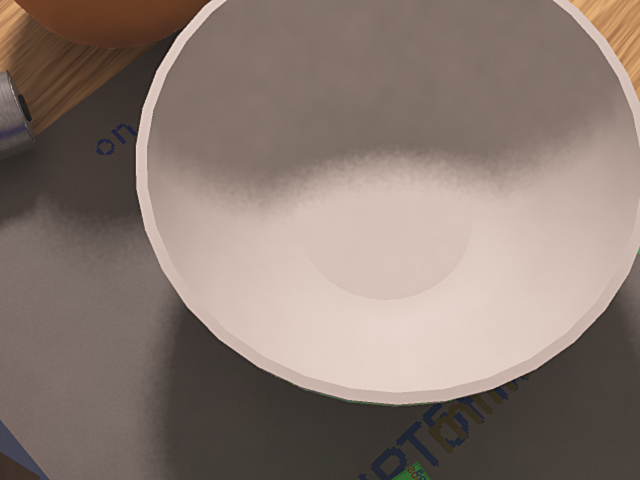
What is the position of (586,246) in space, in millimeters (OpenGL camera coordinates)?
(76, -2, -307)

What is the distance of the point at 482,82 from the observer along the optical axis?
339 mm

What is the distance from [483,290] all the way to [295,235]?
6.0 cm

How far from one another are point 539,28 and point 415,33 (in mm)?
40

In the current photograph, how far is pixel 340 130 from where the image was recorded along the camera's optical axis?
34.7 centimetres

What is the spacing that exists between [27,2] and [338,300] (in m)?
0.130

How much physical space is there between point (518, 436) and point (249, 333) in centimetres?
8.6

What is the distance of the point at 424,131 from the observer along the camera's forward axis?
347 millimetres

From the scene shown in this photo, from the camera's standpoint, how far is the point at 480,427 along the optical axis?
317 millimetres

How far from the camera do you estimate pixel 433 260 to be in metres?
0.331

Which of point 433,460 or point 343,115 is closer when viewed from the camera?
point 433,460

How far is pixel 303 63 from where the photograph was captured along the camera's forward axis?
340 millimetres

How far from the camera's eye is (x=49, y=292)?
333mm

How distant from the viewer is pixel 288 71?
339 millimetres

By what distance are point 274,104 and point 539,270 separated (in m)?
0.097

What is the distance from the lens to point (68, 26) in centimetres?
32.6

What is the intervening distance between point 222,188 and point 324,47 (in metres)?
0.056

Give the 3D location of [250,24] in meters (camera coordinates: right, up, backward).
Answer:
(-0.021, 0.065, -0.324)

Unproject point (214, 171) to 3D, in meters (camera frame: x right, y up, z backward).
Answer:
(-0.032, 0.021, -0.327)

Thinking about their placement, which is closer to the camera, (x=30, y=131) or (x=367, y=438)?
(x=367, y=438)
